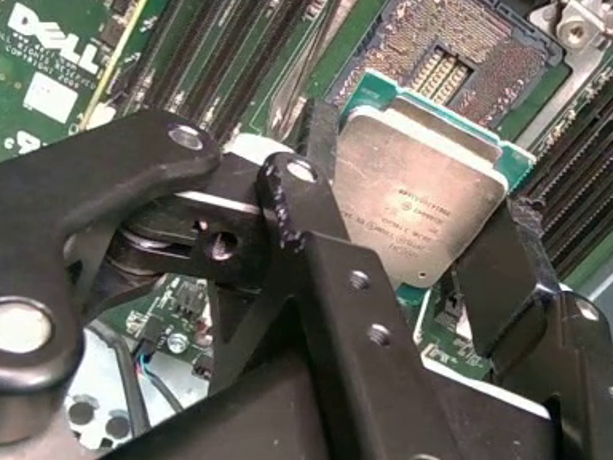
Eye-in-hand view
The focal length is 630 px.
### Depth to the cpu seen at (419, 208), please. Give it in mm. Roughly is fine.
147

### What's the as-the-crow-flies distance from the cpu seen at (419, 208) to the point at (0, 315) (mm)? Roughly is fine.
101

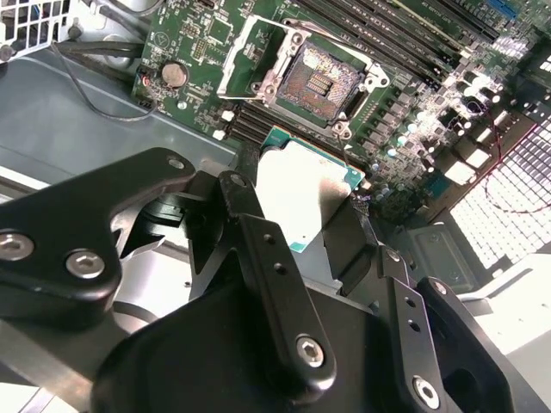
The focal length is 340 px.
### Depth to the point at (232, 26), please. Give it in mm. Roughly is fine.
269

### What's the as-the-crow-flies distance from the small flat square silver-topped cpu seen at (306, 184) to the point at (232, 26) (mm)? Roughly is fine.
188

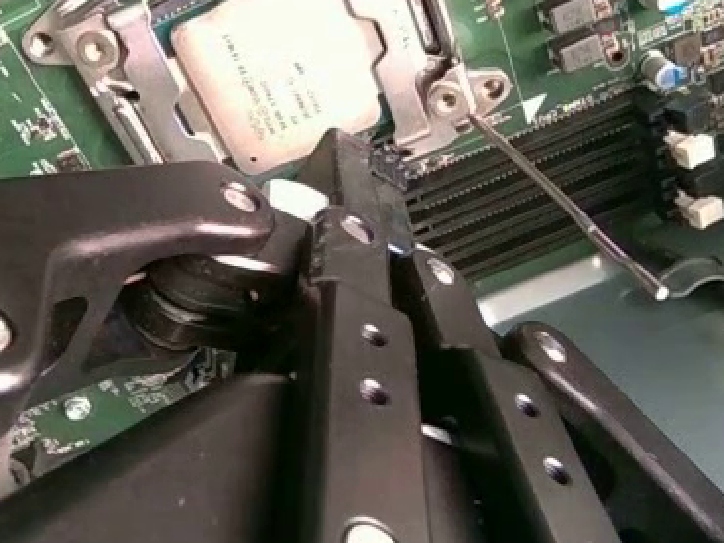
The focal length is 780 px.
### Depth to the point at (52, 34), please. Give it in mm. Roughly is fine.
169

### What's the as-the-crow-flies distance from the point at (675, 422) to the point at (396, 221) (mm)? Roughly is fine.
96

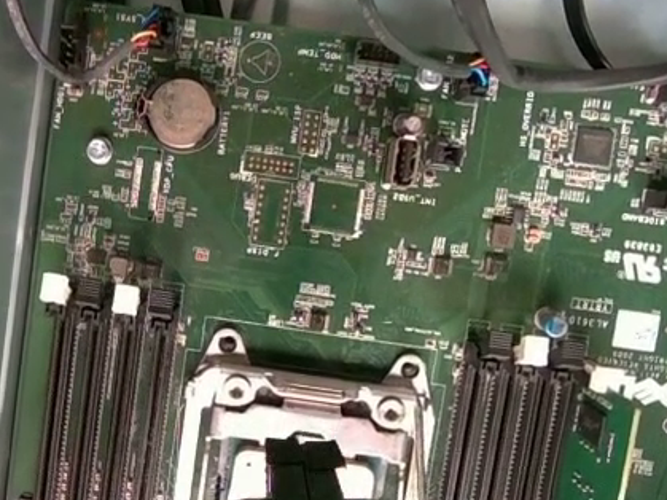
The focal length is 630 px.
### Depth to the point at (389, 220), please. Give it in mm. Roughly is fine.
192

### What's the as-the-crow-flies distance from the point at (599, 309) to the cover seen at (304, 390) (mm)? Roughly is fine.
93

